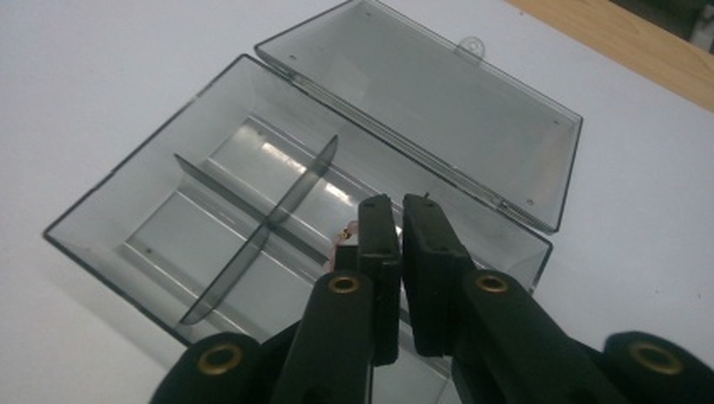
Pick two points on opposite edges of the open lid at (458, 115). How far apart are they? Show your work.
Physical span ≈ 20.8 cm
Endpoints: (304, 24), (568, 180)
Span in the image = √((568 - 304)² + (180 - 24)²) = 307 px
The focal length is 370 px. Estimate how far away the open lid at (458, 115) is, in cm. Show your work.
Depth = focal length × physical span / span in the image = 370 × 20.8 / 307 = 25.1 cm
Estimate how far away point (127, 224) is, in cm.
18.4
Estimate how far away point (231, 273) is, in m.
0.177
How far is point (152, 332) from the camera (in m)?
0.177
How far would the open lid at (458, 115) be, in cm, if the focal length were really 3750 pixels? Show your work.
Depth = focal length × physical span / span in the image = 3750 × 20.8 / 307 = 254.1 cm
